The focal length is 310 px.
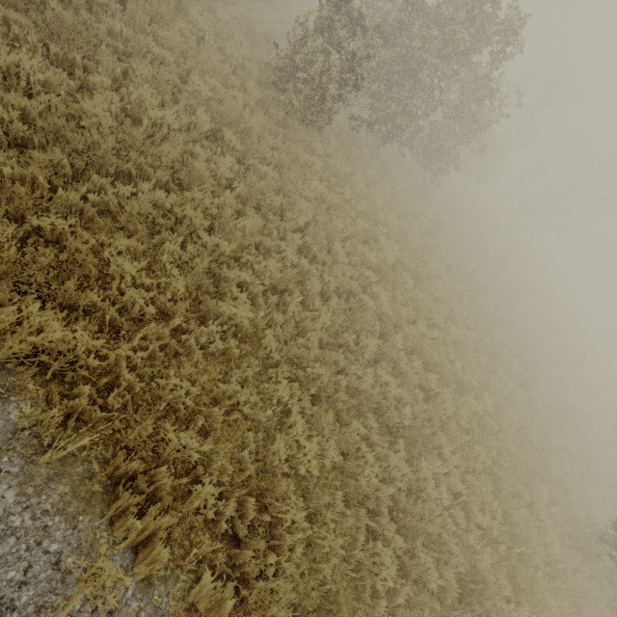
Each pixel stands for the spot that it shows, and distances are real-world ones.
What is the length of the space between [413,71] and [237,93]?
6.93 meters

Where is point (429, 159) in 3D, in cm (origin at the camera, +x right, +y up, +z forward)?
(629, 774, 1603)

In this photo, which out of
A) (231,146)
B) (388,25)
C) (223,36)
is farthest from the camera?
(388,25)

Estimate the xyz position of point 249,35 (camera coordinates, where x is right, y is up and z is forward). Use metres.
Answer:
(-2.16, 9.97, 11.25)

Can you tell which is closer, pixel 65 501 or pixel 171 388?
pixel 65 501

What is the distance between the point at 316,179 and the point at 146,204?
18.8ft

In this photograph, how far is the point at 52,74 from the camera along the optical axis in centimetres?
500

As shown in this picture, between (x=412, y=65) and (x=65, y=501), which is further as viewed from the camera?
(x=412, y=65)

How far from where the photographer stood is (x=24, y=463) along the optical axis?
269 cm

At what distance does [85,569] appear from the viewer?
2.60 meters

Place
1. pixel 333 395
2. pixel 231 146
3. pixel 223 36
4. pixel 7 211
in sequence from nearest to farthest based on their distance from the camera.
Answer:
pixel 7 211 → pixel 333 395 → pixel 231 146 → pixel 223 36

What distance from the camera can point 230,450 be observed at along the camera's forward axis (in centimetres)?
430

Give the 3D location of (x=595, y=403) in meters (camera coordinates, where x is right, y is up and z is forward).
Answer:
(17.87, -5.92, 19.22)

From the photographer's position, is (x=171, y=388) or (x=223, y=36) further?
(x=223, y=36)

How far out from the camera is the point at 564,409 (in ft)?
45.8

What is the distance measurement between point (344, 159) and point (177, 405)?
10.2 metres

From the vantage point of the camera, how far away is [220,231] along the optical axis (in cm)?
555

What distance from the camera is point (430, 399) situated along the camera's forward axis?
25.9 feet

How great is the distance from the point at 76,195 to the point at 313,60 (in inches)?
351

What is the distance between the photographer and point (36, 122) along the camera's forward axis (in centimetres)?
418

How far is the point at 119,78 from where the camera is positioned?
245 inches

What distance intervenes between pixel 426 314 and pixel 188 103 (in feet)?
27.5
